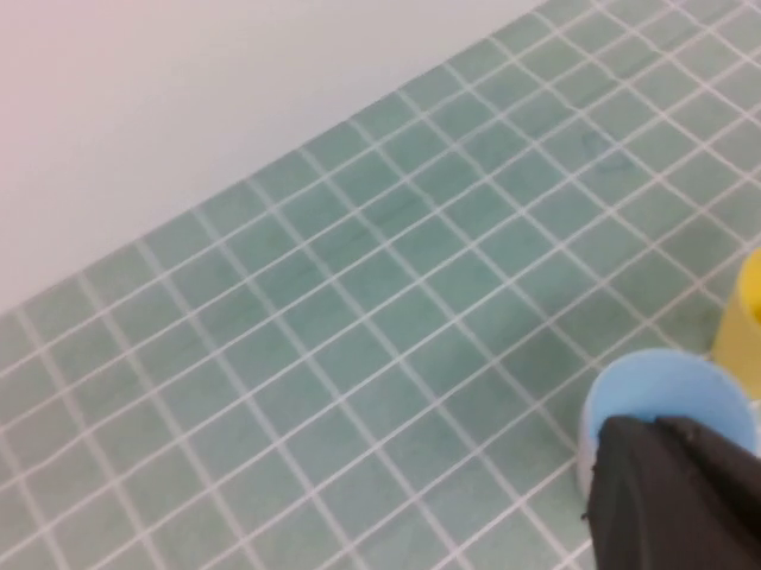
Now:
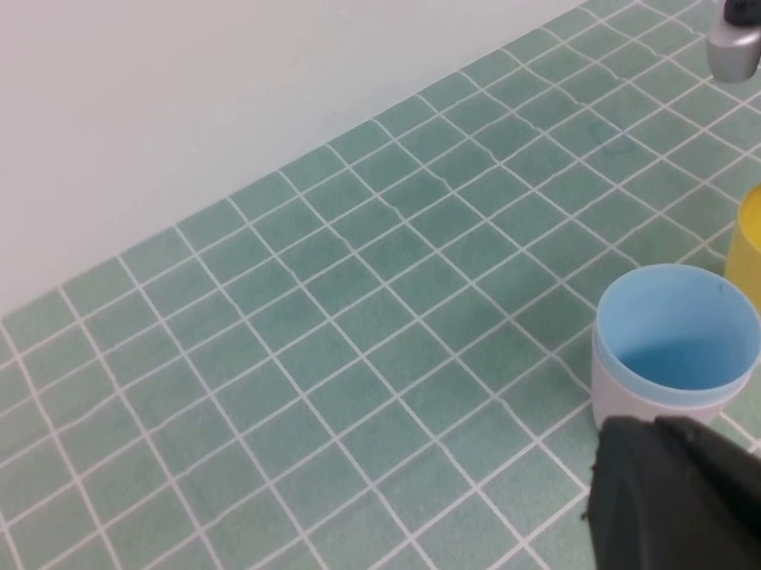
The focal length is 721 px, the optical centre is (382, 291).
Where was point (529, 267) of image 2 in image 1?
[515, 303]
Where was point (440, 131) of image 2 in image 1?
[423, 136]
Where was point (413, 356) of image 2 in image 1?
[393, 402]
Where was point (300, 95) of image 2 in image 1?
[272, 101]
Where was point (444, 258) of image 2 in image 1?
[426, 289]
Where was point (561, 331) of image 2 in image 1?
[547, 380]
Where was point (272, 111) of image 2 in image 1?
[243, 119]
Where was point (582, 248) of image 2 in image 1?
[571, 283]
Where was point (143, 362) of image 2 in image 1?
[111, 398]
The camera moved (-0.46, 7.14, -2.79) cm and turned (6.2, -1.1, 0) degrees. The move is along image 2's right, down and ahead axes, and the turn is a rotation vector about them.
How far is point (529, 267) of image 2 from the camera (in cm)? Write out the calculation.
In image 1: (515, 303)
Lens distortion: small
With the camera's turn undone = (515, 303) rotated by (-6.2, 1.1, 0) degrees = (530, 382)
Shift in y = 382 - 267 = 115 px
Pixels from centre = 382 - 291 = 91 px
Depth = (focal length * move down - pixels from centre * move ahead) / shift = (721 * 7.14 - 91 * (-2.79)) / 115 = (5147.94 - (-253.89)) / 115 = 5401.83 / 115 = 47.0 cm
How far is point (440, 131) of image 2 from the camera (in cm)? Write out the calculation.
In image 1: (423, 136)
Lens distortion: small
With the camera's turn undone = (423, 136) rotated by (-6.2, 1.1, 0) degrees = (436, 216)
Shift in y = 216 - 131 = 85 px
Pixels from centre = 216 - 291 = -75 px
Depth = (focal length * move down - pixels from centre * move ahead) / shift = (721 * 7.14 - (-75) * (-2.79)) / 85 = (5147.94 - 209.25) / 85 = 4938.69 / 85 = 58.1 cm
